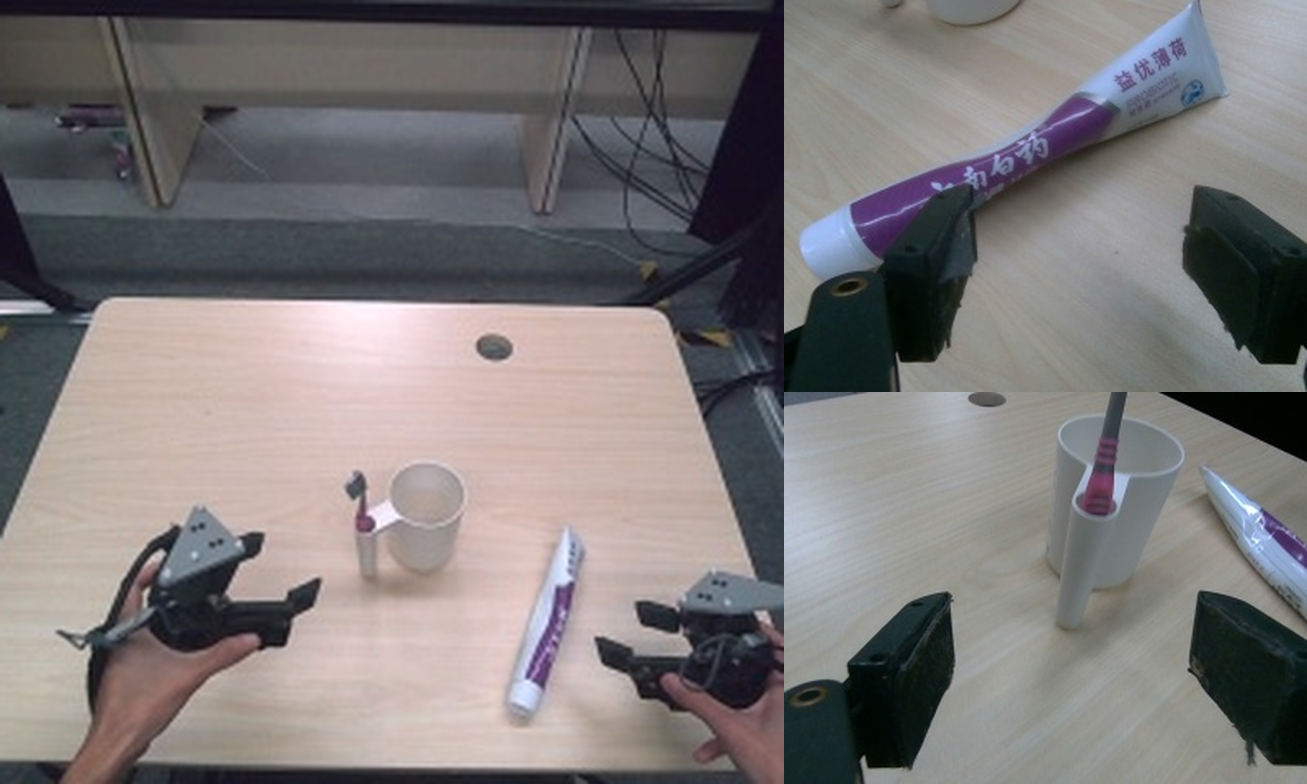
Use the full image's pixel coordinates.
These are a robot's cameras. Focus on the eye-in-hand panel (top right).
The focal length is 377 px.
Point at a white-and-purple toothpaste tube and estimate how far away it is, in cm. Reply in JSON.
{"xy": [1028, 159], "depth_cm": 14.6}
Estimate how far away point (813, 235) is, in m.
0.14
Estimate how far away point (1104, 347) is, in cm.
13.5
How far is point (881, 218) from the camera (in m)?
0.14
